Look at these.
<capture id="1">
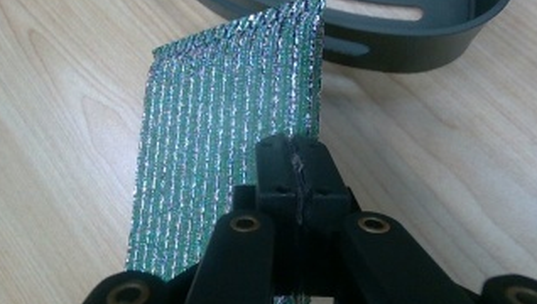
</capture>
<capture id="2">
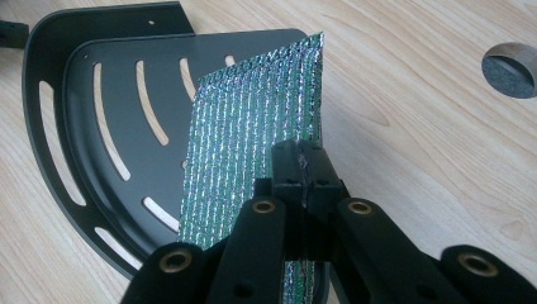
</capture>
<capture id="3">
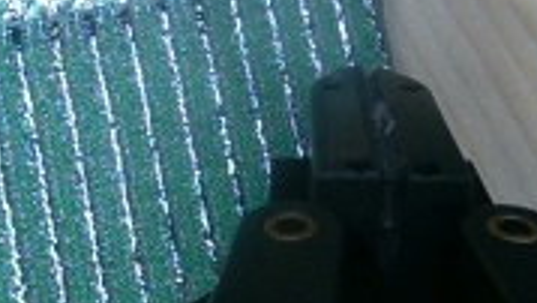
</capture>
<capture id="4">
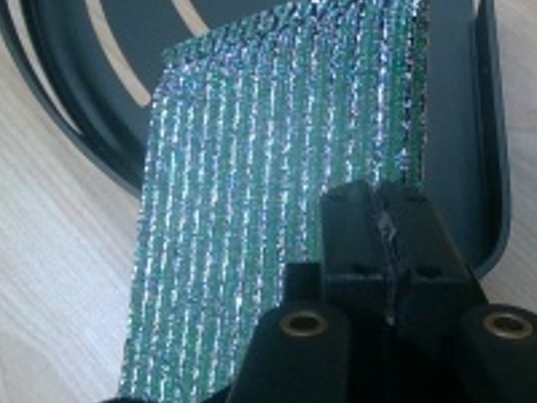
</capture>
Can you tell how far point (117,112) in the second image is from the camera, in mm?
234 mm

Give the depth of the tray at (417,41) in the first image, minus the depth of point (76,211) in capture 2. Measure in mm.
-33 mm

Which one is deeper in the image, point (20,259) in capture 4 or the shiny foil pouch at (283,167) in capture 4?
Point (20,259) in capture 4

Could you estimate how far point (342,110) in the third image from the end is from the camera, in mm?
217 mm

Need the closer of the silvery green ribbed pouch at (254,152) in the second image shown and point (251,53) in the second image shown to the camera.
The silvery green ribbed pouch at (254,152) in the second image shown

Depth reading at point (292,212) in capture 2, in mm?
80 mm

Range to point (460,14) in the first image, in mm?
181 mm

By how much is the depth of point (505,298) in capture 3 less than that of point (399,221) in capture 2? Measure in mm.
128 mm

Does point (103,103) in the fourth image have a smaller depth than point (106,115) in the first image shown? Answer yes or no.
No

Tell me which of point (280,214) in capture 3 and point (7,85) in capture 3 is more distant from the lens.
Point (7,85) in capture 3

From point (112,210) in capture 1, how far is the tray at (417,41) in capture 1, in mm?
167 mm

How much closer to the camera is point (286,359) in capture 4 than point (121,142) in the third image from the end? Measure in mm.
158 mm

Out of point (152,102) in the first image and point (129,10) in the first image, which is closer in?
Point (152,102) in the first image

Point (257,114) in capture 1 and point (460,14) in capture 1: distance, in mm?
122 mm

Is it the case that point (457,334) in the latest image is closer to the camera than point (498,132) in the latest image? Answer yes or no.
Yes

